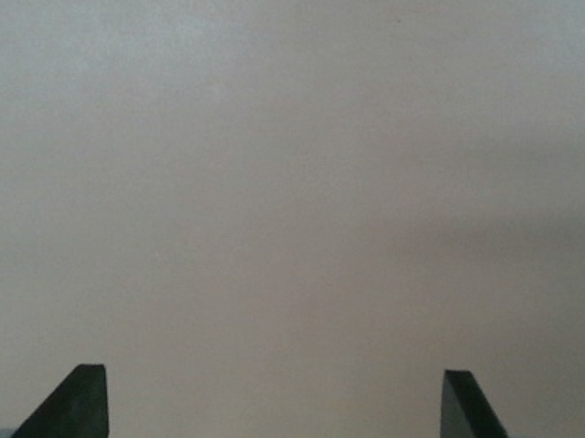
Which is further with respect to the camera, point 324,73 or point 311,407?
point 311,407

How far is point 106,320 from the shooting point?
65.7 cm

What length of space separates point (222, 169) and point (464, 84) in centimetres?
26.7

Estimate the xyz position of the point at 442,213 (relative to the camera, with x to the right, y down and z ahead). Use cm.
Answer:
(15.9, -0.7, 60.0)

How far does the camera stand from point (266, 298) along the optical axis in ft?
2.089

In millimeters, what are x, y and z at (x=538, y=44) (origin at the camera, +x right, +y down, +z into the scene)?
(249, -176, 554)

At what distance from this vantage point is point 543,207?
59.1cm

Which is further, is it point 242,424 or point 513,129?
point 242,424

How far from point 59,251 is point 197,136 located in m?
0.205

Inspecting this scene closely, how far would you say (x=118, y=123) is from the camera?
605 mm

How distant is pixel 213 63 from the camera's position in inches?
22.96

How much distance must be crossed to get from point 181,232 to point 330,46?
0.255 meters

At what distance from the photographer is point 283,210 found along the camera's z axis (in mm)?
613

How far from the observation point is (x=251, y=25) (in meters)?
0.571

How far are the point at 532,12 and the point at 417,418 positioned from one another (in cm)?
45.7

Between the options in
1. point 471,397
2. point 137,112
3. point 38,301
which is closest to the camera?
point 471,397

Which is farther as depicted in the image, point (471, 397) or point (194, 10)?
point (194, 10)

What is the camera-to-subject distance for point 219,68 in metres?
0.584

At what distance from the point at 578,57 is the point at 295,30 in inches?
11.34

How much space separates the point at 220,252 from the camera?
2.063 ft

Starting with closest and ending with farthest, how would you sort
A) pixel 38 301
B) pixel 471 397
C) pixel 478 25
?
1. pixel 471 397
2. pixel 478 25
3. pixel 38 301

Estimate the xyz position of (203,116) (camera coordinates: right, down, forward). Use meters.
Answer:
(-0.094, -0.108, 0.597)

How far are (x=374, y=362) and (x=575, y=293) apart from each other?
0.760 feet
